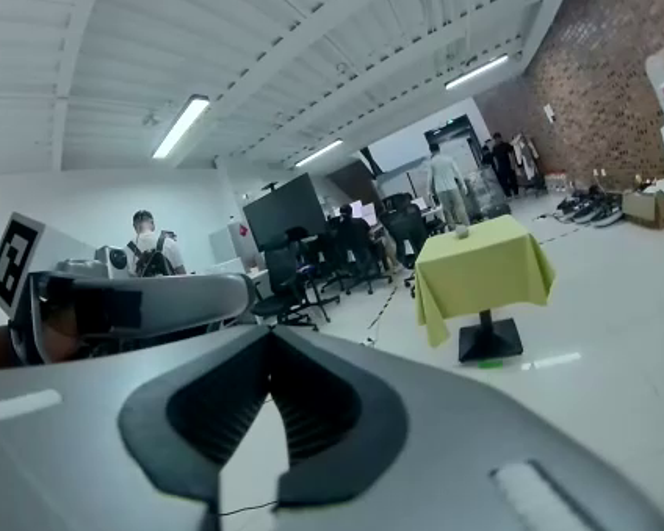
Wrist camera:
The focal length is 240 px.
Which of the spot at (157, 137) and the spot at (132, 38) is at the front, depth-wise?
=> The spot at (132, 38) is in front.
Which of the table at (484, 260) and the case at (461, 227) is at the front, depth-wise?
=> The table is in front.
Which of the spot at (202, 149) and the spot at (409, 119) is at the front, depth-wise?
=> The spot at (202, 149) is in front.
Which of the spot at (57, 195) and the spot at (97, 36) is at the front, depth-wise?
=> The spot at (97, 36) is in front.
